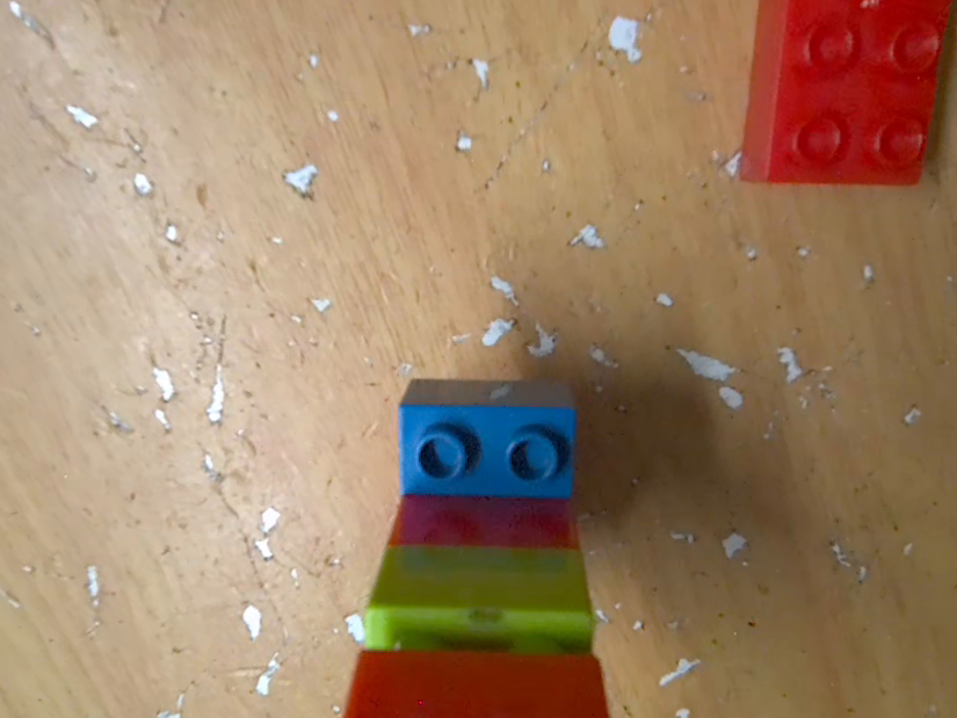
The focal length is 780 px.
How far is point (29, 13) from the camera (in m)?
0.178
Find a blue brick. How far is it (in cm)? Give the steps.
Position in the image: (485, 437)
Endpoints: (401, 437), (575, 440)
Apparent size = sqrt((575 - 401)**2 + (440 - 437)**2) = 174 px
Actual size ~ 3.1 cm
Depth = focal length * actual size / apparent size = 780 * 3.1 / 174 = 13.9 cm
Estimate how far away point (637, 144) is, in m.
0.177
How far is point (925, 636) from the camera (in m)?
0.206
